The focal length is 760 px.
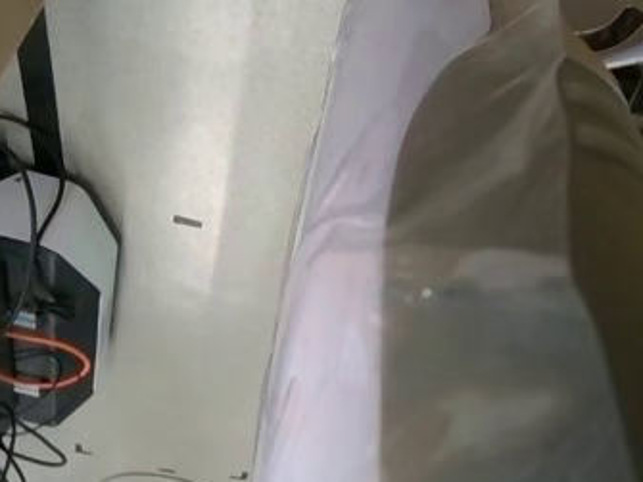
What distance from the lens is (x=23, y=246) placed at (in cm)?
99.2

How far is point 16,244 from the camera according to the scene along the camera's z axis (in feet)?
3.244

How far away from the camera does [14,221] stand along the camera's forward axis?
0.996 metres

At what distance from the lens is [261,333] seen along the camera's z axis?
137.1 centimetres
